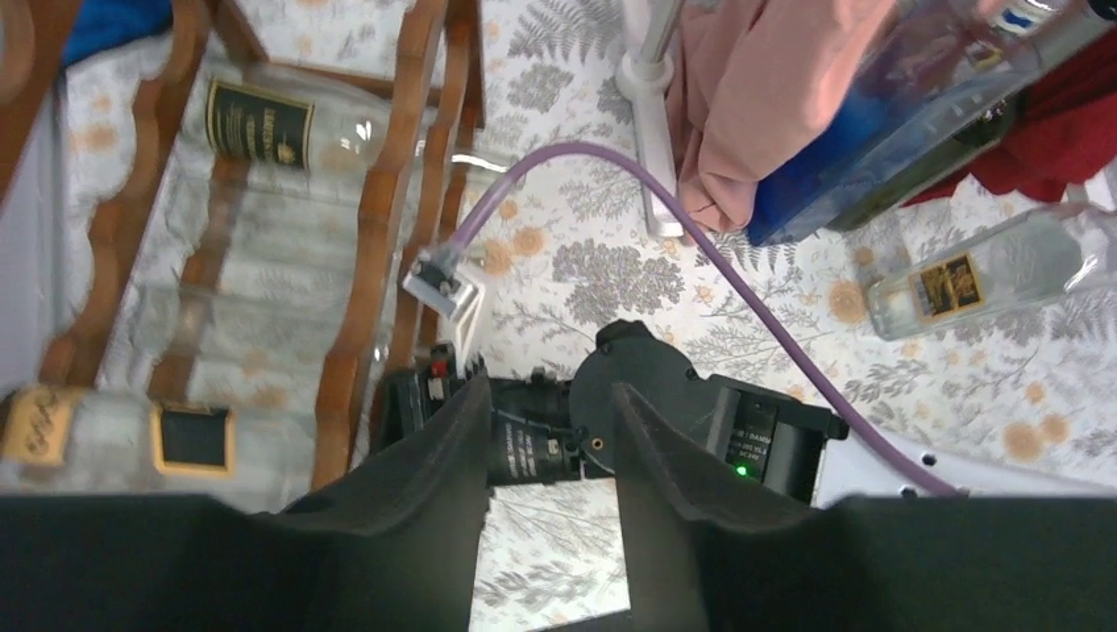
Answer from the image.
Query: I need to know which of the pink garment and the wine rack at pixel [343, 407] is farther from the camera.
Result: The pink garment, I'd say.
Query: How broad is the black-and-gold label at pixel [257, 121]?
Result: roughly 8.3 cm
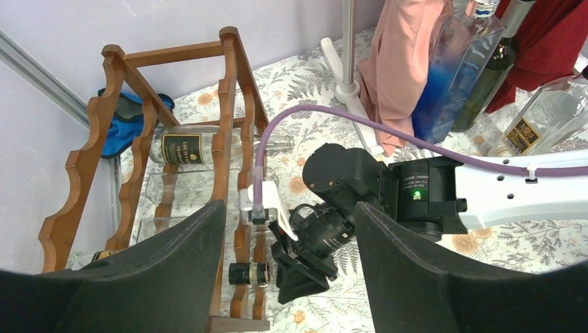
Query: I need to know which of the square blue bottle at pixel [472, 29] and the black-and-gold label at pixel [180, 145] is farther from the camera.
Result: The black-and-gold label, I'd say.
